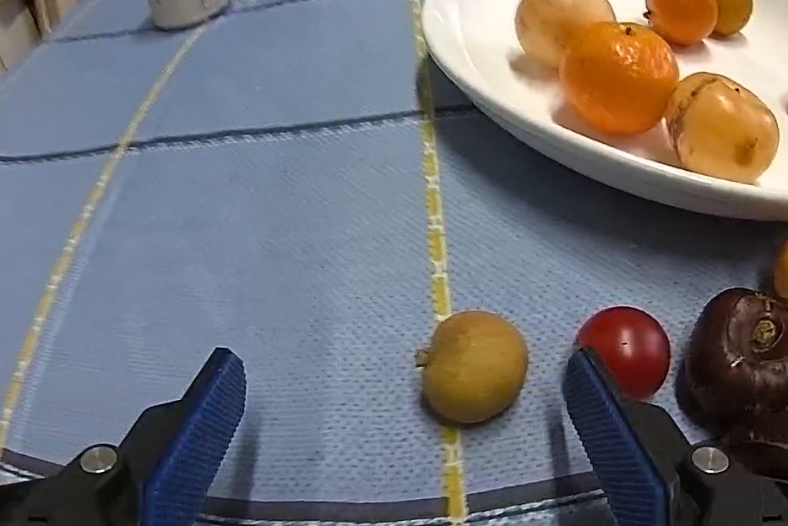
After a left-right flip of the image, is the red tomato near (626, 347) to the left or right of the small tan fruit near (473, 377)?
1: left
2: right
1
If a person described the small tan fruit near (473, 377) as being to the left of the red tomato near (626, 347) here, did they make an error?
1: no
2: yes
1
